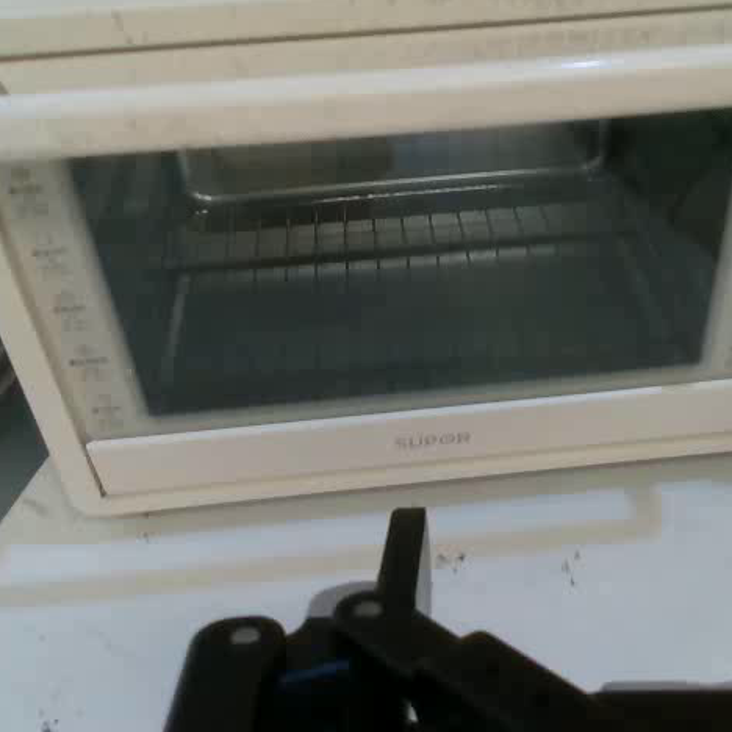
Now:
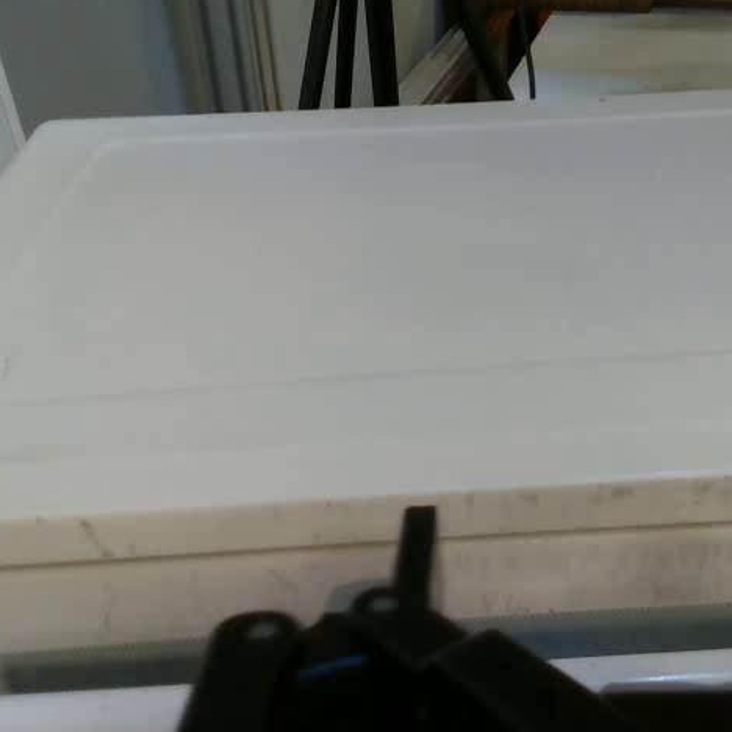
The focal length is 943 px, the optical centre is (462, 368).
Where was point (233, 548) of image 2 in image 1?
[207, 36]
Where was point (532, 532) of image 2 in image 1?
[393, 29]
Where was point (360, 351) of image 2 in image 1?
out of view
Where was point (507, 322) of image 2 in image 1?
out of view
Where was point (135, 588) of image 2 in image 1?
[147, 68]
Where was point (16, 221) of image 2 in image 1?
out of view
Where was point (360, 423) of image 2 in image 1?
out of view
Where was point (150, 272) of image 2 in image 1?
out of view
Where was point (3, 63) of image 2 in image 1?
out of view
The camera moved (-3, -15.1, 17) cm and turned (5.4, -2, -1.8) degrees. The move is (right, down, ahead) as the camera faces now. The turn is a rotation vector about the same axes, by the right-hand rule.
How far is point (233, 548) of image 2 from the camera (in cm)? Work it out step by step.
Match in image 1: (207, 36)
Lens distortion: small
Without the rotation = (207, 36) rotated by (-5.4, 2, 1.8) degrees = (257, 128)
Disparity in y = 128 - 548 = -420 px
Pixels from centre = 128 - 368 = -240 px
Depth = (focal length · move down - pixels from centre · move ahead) / disparity = (943 · (-15.1) - (-240) · 17) / (-420) = (-14239.3 - (-4080)) / (-420) = -10159.3 / (-420) = 24.2 cm
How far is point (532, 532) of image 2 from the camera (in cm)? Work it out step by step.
Match in image 1: (393, 29)
Lens distortion: small
Without the rotation = (393, 29) rotated by (-5.4, 2, 1.8) degrees = (437, 125)
Disparity in y = 125 - 532 = -407 px
Pixels from centre = 125 - 368 = -243 px
Depth = (focal length · move down - pixels from centre · move ahead) / disparity = (943 · (-15.1) - (-243) · 17) / (-407) = (-14239.3 - (-4131)) / (-407) = -10108.3 / (-407) = 24.8 cm
